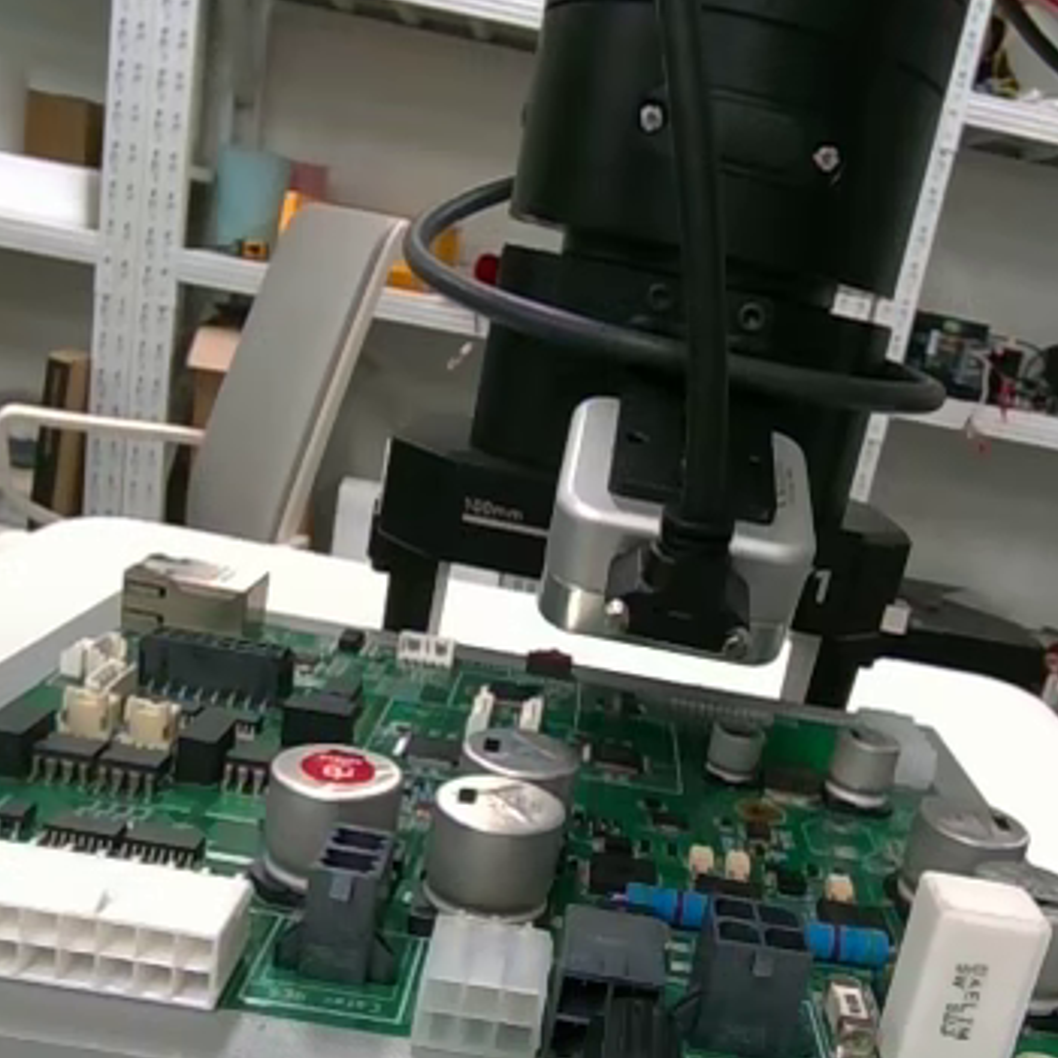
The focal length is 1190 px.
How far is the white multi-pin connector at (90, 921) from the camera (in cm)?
14.2
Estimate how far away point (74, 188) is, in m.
2.376
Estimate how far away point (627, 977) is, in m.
0.135
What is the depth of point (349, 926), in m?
0.141
